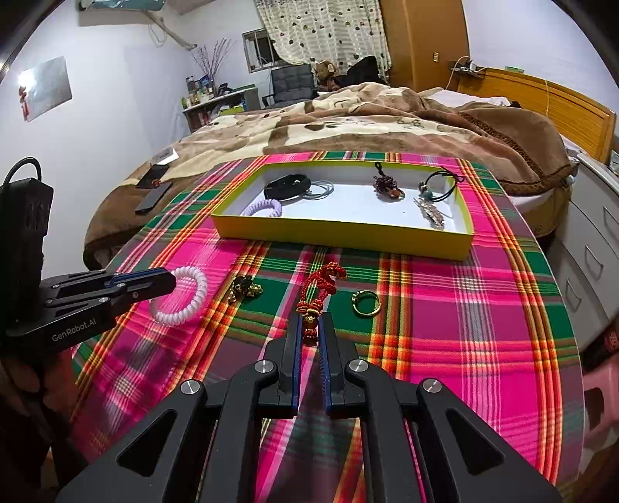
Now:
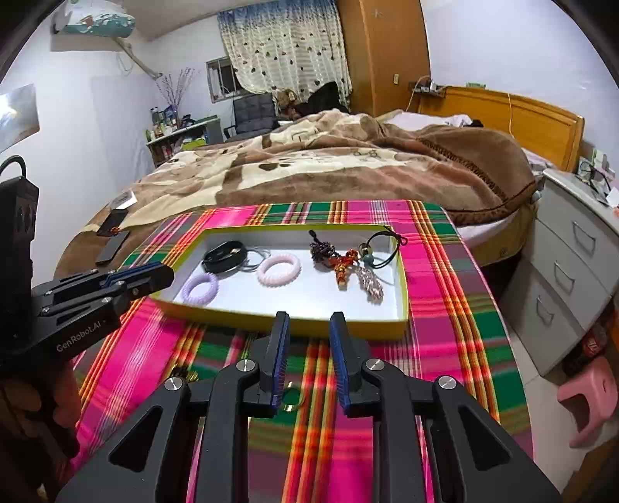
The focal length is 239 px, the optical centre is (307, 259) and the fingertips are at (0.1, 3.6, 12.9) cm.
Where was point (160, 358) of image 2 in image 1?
[216, 274]
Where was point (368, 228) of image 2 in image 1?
[426, 169]
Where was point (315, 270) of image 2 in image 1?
[379, 200]
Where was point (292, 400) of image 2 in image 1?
[367, 307]
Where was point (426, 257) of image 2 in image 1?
[477, 201]
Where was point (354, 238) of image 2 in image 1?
[413, 176]
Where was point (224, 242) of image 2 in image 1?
[286, 175]
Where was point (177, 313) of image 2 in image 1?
[237, 235]
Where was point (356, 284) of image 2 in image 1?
[419, 214]
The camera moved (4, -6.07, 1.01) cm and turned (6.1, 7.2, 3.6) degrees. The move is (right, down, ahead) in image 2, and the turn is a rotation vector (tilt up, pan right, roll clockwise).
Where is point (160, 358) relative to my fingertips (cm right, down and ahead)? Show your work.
Same point in image 1: (216, 274)
Lens distortion: too large to triangulate
Estimated depth ≈ 20.7 cm
Right of the camera ≈ -16.0 cm
Down from the camera ≈ 10.7 cm
From the fingertips = (right, down, depth) - fingertips = (-16.0, 10.7, 20.7) - (0.1, 3.6, 12.9) = (-16.1, 7.1, 7.8) cm
Between the fingers? no
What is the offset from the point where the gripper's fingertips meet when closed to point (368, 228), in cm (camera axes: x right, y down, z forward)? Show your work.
Same point in image 1: (426, 169)
Lens distortion: too large to triangulate
Estimated depth ≈ 30.3 cm
Right of the camera ≈ 7.9 cm
Down from the camera ≈ -4.1 cm
From the fingertips = (right, down, depth) - fingertips = (7.9, -4.1, 30.3) - (0.1, 3.6, 12.9) = (7.8, -7.7, 17.4) cm
Between the fingers? no
